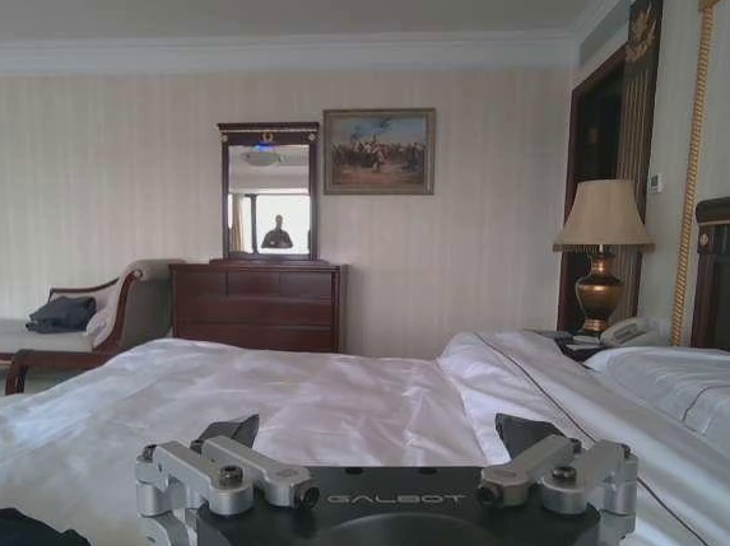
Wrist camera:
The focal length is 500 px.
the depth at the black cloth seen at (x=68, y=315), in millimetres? around 3336 millimetres
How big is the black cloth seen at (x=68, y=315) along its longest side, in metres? around 0.408 metres
